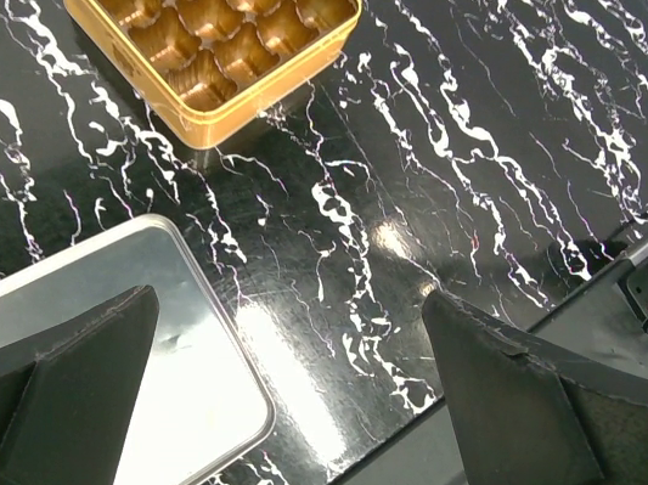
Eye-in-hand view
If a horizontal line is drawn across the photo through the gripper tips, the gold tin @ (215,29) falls above it.
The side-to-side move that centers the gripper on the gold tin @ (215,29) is 6.8 cm left.
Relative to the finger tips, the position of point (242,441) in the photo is lower.
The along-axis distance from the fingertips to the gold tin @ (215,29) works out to 30.4 cm.
